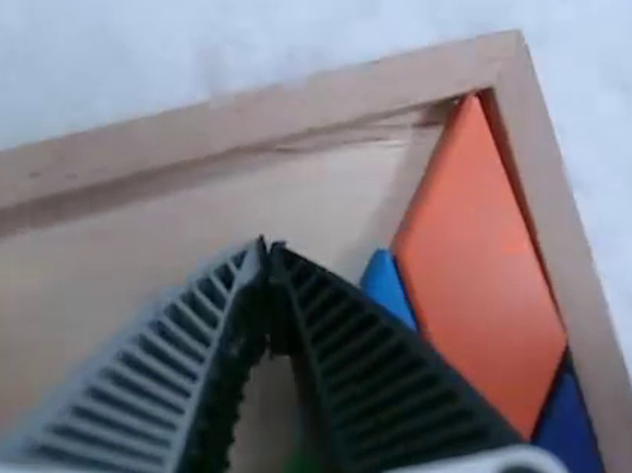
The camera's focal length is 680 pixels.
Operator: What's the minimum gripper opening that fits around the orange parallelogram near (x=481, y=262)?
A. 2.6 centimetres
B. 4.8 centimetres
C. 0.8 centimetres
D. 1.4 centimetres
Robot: A. 2.6 centimetres
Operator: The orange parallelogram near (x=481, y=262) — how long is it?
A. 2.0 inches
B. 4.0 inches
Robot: A. 2.0 inches
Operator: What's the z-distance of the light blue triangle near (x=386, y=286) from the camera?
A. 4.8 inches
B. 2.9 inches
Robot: A. 4.8 inches
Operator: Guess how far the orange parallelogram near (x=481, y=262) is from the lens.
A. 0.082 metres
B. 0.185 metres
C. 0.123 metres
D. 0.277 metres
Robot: C. 0.123 metres
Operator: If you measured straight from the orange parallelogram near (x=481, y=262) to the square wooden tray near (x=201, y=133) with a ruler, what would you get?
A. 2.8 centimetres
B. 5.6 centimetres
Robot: B. 5.6 centimetres
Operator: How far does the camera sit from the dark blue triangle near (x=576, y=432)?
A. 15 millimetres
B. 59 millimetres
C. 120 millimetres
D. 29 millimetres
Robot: C. 120 millimetres
